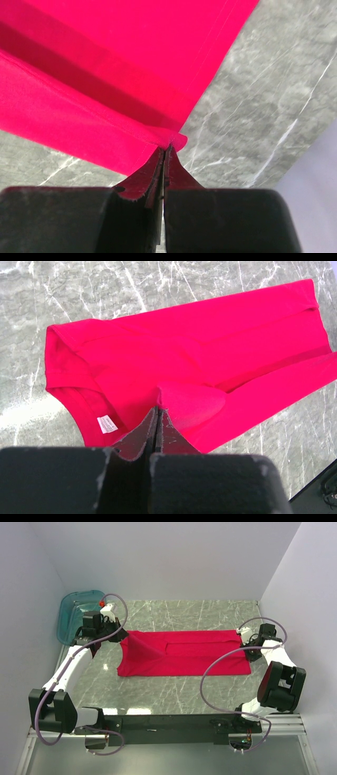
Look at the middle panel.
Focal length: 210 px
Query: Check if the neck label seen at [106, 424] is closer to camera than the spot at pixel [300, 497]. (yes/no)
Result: Yes
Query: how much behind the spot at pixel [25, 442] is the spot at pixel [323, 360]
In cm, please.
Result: 23.6
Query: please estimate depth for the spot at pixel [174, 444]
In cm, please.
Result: 8.3
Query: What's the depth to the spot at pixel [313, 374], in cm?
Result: 48.5
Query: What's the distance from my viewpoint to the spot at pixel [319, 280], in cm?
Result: 57.5
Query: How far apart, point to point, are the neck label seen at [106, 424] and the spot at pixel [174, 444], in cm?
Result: 22.1
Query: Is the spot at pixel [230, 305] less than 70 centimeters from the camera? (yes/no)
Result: Yes
